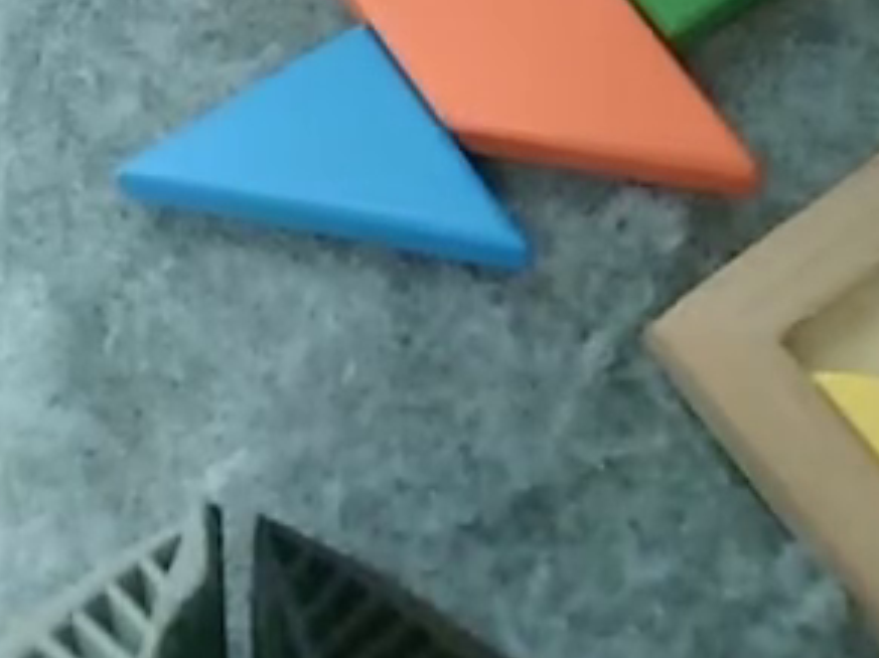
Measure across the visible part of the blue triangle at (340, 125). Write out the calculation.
Actual size ≈ 2.2 cm
Opposite edges: (321, 233), (358, 29)
Size in pixels = √((358 - 321)² + (233 - 29)²) = 207 px
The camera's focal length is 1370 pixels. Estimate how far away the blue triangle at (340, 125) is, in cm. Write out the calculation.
Depth = focal length · actual size / size in pixels = 1370 · 2.2 / 207 = 14.6 cm
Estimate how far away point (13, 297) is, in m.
0.145
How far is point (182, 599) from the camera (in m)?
0.111
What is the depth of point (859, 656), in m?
0.135
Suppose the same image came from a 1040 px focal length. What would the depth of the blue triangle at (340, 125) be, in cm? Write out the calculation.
Depth = focal length · actual size / size in pixels = 1040 · 2.2 / 207 = 11.1 cm
